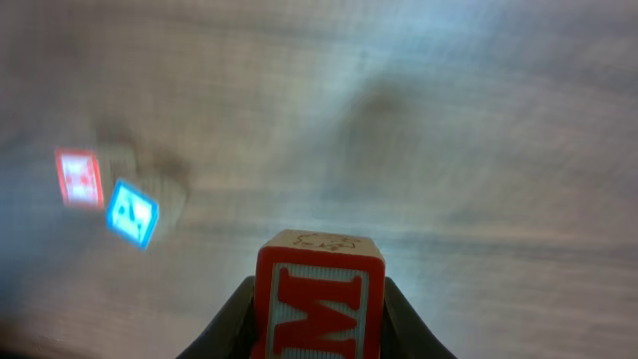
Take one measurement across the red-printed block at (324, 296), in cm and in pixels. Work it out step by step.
Physical size ~ 3.0 cm
Opposite edges: (255, 293), (382, 299)
Size in pixels = sqrt((382 - 255)**2 + (299 - 293)**2) = 127 px
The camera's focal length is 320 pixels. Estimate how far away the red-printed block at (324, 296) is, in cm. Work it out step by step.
Distance from the camera = focal length * physical size / size in pixels = 320 * 3.0 / 127 = 7.6 cm
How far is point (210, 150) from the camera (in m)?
0.201
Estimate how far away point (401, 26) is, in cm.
16.2
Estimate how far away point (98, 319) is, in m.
0.261
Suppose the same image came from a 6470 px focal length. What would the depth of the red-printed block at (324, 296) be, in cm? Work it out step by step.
Distance from the camera = focal length * physical size / size in pixels = 6470 * 3.0 / 127 = 152.8 cm
